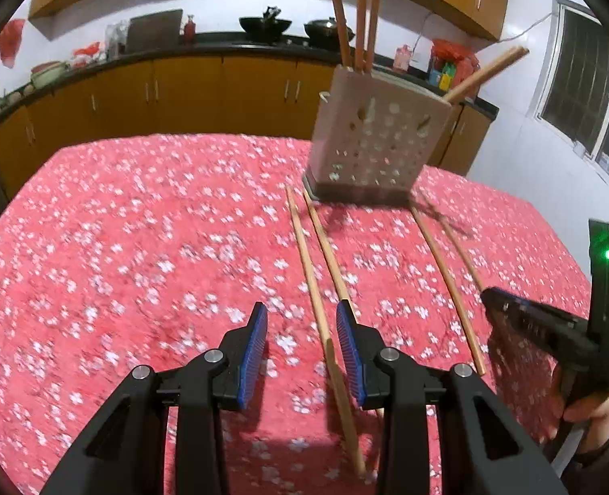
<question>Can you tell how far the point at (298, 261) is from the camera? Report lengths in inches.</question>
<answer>Approximately 7.9 inches</answer>
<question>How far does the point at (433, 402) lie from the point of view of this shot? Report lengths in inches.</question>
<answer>Approximately 2.6 inches</answer>
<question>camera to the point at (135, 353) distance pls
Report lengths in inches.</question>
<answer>Approximately 4.7 inches</answer>
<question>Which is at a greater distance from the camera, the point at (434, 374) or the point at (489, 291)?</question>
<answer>The point at (489, 291)</answer>
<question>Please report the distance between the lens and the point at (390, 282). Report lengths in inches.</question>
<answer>Approximately 8.0 inches</answer>
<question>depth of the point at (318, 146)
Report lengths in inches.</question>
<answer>Approximately 9.4 inches</answer>
